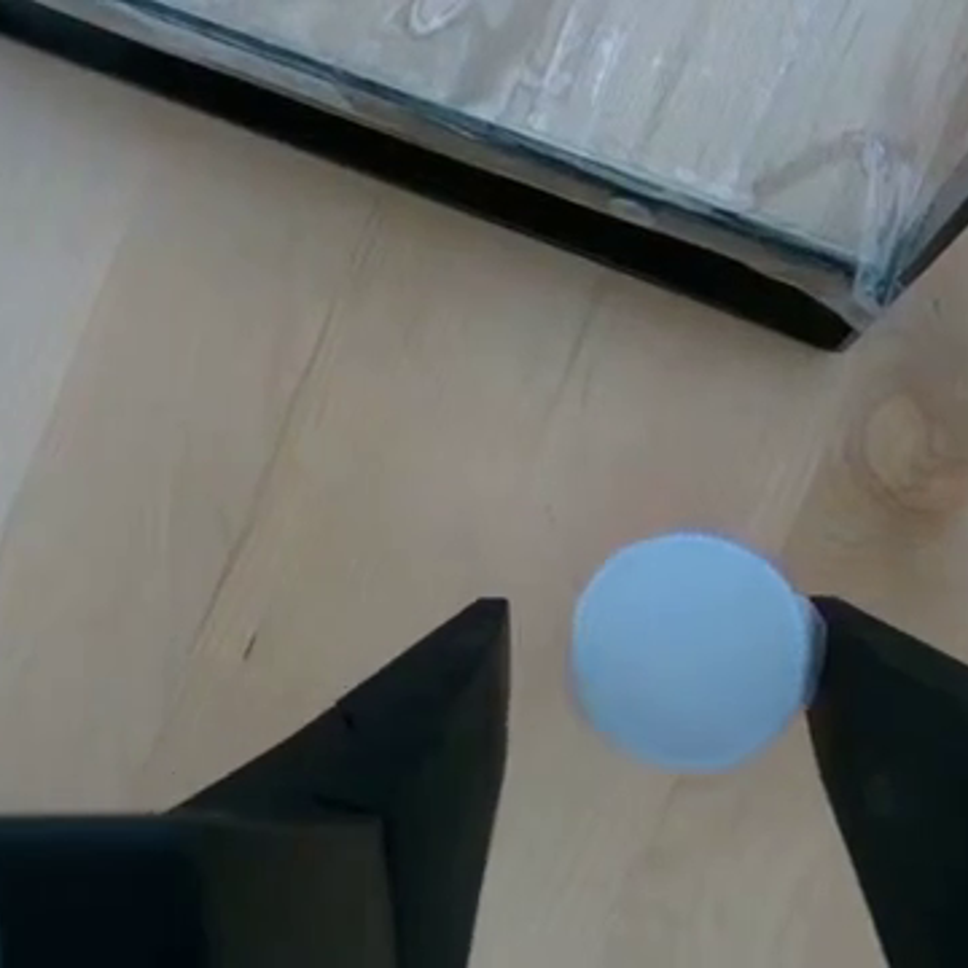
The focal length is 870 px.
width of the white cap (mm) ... 26
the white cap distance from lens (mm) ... 93
